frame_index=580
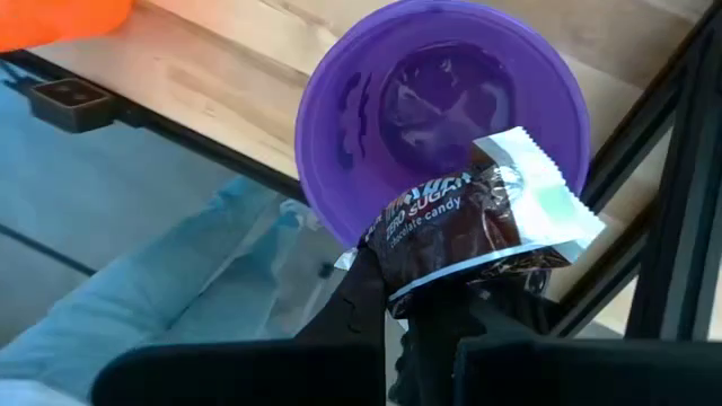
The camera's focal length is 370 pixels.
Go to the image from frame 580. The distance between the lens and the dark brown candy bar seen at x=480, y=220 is 0.078 metres.
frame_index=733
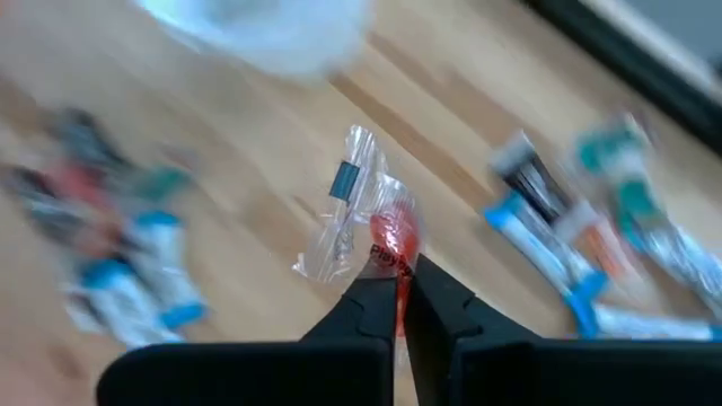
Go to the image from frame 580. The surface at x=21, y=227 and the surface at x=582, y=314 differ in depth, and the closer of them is the surface at x=582, y=314.
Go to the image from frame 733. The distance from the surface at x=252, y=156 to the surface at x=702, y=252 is 0.342 metres.
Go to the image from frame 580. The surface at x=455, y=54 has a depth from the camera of 0.241 metres.
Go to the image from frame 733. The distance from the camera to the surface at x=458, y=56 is 0.286 metres.
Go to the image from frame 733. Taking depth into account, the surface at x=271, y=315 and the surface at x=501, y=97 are 0.251 metres apart.
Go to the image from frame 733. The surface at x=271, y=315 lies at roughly 0.298 metres from the camera.
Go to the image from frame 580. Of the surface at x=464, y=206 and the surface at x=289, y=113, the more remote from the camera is the surface at x=289, y=113.
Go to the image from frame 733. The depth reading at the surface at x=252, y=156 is 0.303 metres.
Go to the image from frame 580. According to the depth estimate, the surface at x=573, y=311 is 0.312 metres from the camera.
